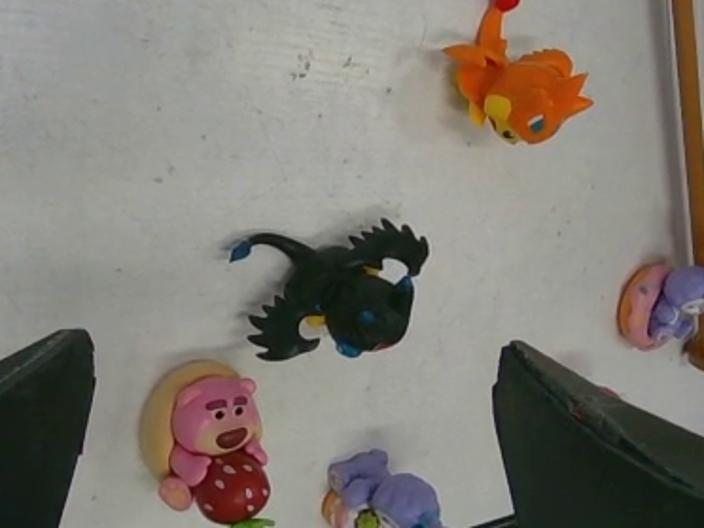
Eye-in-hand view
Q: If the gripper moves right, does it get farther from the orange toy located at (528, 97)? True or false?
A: False
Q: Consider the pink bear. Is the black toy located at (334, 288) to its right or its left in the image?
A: Right
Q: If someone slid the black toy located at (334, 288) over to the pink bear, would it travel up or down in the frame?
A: Down
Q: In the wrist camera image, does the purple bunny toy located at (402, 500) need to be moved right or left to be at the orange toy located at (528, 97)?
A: Right
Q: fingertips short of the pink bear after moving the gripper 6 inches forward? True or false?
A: False
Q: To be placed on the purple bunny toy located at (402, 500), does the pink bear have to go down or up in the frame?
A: Down
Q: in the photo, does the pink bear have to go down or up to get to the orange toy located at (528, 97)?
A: Up
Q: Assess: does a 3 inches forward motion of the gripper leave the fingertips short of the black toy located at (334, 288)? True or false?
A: True
